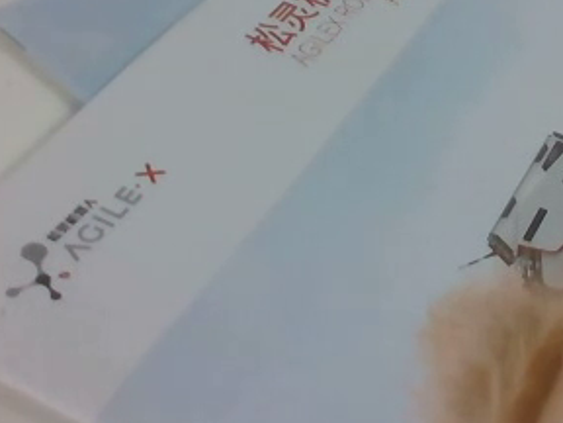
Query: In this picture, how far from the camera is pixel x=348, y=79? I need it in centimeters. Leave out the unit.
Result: 33.2
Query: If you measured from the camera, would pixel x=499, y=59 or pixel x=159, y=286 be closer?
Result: pixel x=159, y=286
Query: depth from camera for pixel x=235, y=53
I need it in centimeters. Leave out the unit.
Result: 34.0
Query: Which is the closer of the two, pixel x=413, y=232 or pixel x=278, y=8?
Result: pixel x=413, y=232
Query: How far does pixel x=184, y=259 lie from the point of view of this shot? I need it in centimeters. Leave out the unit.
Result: 28.5
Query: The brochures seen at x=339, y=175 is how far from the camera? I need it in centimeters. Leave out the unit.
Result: 30.4
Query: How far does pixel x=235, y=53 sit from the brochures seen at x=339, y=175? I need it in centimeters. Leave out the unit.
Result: 5.8
